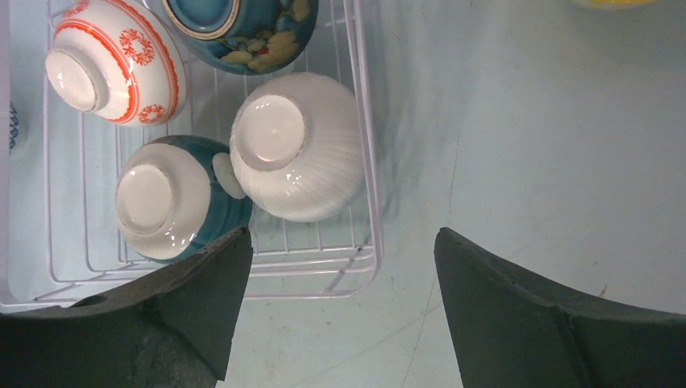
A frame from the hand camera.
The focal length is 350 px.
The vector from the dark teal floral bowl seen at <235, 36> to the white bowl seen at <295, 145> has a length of 91 mm.
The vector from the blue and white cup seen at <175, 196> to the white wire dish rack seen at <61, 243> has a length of 266 mm.
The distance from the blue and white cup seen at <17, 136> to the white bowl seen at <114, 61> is 274 mm.
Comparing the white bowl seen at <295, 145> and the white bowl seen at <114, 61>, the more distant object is the white bowl seen at <114, 61>.
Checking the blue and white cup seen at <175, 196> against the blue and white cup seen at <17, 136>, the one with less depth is the blue and white cup seen at <175, 196>.
